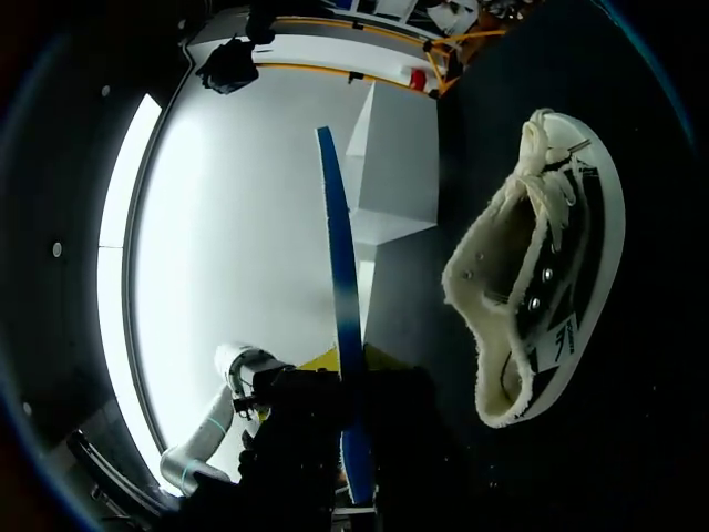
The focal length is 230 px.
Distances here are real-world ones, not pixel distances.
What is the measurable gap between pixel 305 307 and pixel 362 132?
1.284m

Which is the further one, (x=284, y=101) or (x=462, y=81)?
(x=284, y=101)

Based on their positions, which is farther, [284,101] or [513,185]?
[284,101]

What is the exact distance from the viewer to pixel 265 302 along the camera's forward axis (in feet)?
5.045

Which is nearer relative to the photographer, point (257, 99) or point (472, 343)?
point (472, 343)

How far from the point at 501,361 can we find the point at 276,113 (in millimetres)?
1970

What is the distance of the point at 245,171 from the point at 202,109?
85.3 cm

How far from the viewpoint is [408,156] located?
37.6 centimetres

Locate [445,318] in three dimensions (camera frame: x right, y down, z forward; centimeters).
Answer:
(13.2, 8.1, 32.0)

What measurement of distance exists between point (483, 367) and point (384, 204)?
279 mm

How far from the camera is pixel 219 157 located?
142.5 centimetres

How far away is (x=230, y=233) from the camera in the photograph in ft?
4.843

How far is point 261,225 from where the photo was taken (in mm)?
1516

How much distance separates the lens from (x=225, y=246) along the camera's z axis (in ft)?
4.826

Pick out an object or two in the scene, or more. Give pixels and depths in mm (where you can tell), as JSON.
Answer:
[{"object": "insole", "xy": [338, 300]}, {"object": "shoe", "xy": [537, 288], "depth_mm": 96}]

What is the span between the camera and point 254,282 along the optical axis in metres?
1.519

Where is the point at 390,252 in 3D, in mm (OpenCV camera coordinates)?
(91, -30, 610)

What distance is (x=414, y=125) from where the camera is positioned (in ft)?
1.254
